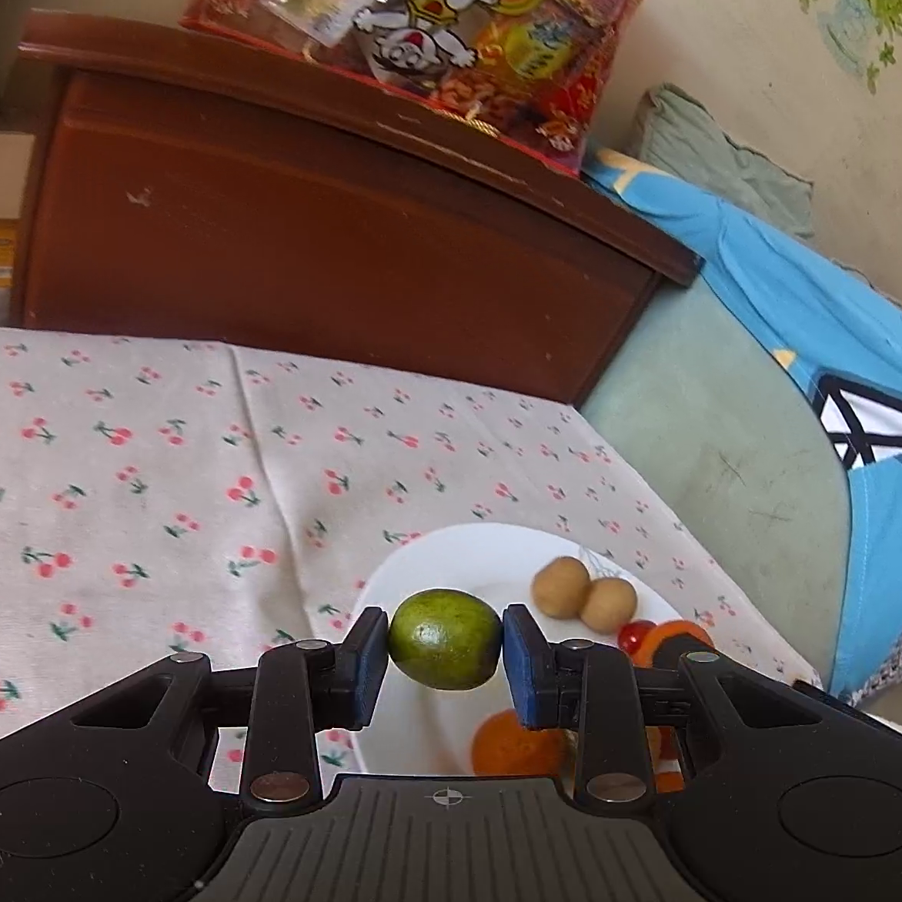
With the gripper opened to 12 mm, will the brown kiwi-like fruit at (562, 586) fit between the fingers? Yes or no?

no

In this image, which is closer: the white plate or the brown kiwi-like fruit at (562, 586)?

the white plate

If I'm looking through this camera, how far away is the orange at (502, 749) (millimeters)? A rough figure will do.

169 mm

